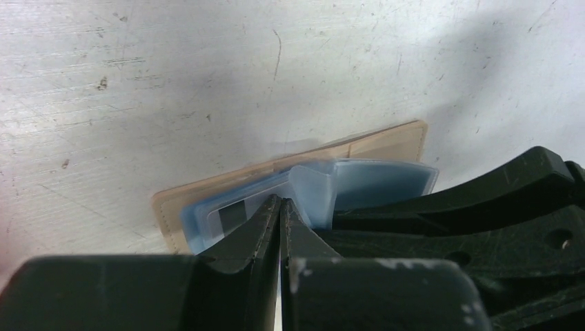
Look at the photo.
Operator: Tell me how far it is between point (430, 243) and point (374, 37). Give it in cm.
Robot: 9.7 centimetres
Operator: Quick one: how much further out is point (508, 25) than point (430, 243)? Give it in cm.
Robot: 4.3 centimetres
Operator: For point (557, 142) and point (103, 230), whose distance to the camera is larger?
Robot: Point (557, 142)
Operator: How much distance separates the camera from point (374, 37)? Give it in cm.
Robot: 13.8 centimetres
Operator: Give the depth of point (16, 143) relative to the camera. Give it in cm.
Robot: 9.9 centimetres
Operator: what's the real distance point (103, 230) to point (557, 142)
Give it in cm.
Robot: 38.2 centimetres
